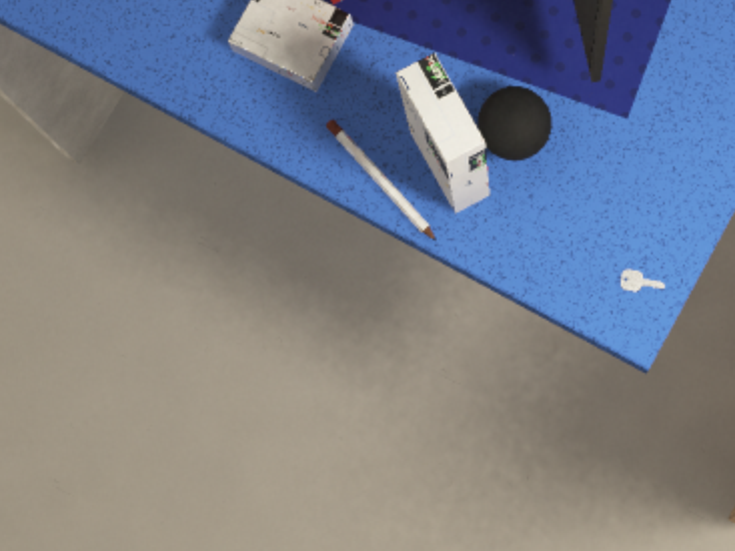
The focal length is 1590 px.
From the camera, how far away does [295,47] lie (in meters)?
1.46

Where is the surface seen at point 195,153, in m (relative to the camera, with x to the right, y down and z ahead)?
(-0.238, -0.170, 2.267)

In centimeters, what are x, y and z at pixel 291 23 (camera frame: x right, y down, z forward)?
(-6.8, -22.9, 146.8)

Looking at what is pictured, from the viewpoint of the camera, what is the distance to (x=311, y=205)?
7.337 ft

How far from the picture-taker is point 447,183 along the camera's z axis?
1.36 metres

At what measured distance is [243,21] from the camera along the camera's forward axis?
1.47 m

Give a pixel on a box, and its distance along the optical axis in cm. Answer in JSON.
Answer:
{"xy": [445, 133], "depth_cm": 128.2}

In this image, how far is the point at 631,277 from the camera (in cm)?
141.9

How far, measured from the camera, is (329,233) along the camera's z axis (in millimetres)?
2226

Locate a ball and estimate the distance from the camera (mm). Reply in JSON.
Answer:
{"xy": [515, 123], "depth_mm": 1393}

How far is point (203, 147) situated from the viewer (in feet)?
7.44

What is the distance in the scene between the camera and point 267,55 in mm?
1464
